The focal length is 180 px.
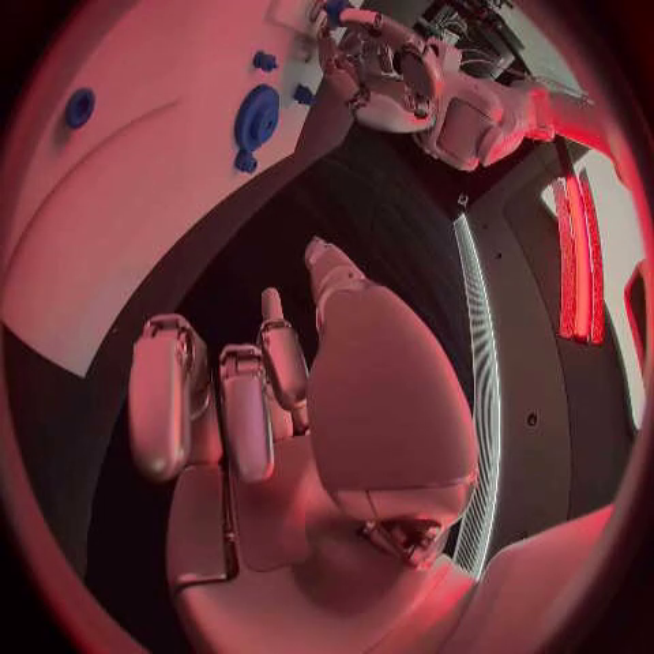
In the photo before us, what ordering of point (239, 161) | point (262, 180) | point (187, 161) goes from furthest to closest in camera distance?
point (262, 180)
point (239, 161)
point (187, 161)

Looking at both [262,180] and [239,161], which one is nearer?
[239,161]

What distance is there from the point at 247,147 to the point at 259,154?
0.197ft

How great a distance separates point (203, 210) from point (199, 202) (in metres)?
0.015

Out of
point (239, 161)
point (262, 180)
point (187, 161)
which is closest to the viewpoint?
point (187, 161)

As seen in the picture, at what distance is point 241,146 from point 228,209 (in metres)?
0.096

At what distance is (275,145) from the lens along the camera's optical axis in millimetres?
213

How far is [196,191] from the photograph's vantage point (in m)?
0.134

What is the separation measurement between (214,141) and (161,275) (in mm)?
126

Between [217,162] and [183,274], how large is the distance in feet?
0.409

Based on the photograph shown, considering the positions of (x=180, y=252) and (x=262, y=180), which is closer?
(x=180, y=252)

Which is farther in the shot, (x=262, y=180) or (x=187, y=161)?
(x=262, y=180)

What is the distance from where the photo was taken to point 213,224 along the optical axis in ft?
0.677

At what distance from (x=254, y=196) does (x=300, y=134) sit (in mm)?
129

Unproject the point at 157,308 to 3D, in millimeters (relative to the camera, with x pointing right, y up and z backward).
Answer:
(-197, 18, -166)

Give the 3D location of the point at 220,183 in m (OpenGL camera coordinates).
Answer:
(-0.113, 0.128, -0.160)

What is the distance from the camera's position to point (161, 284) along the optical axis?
15.9cm

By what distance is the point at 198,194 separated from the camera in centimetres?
13.8

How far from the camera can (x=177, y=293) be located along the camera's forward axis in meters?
0.202

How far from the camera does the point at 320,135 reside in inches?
13.81

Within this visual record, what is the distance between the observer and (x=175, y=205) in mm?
116

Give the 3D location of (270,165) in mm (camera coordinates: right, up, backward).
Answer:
(-81, 205, -239)

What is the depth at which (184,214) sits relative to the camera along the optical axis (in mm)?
136
